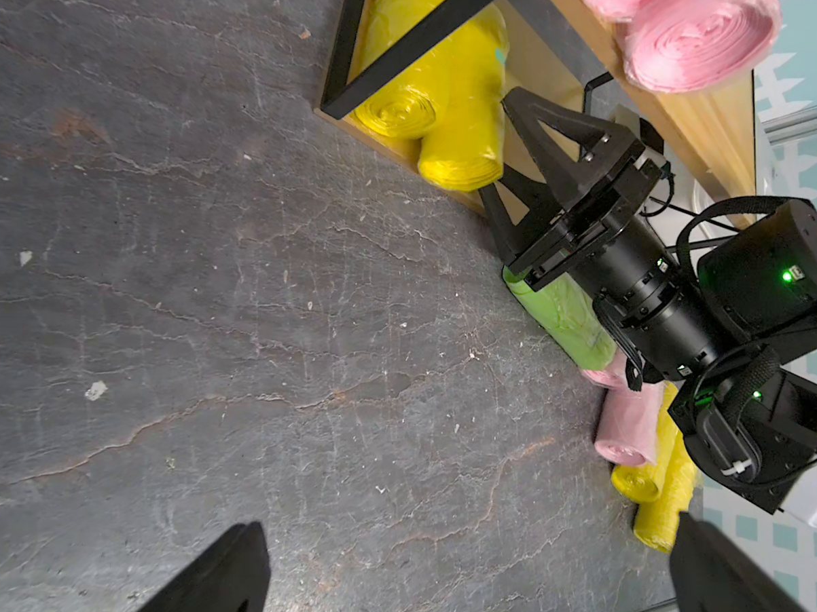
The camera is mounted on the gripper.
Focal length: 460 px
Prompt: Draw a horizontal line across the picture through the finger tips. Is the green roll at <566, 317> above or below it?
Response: The green roll at <566, 317> appears above the finger tips in the picture.

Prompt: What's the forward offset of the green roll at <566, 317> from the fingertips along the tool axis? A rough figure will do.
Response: About 28 centimetres along the axis.

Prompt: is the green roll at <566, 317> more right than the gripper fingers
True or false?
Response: True.

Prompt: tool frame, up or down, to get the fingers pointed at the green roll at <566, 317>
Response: Move down.

